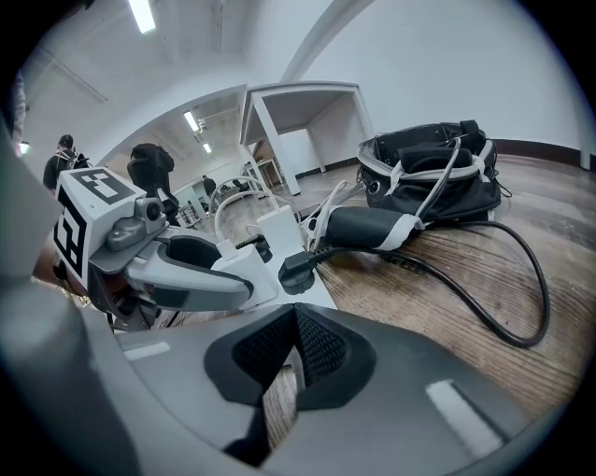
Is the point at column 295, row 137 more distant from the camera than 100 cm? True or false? true
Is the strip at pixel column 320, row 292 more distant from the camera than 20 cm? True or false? false
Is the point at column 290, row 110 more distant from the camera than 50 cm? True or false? true
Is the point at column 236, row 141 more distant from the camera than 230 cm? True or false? true
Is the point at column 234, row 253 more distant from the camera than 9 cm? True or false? true
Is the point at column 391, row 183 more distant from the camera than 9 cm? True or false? true
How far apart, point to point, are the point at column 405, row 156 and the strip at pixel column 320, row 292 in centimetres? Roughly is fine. Best guess: 23 cm.
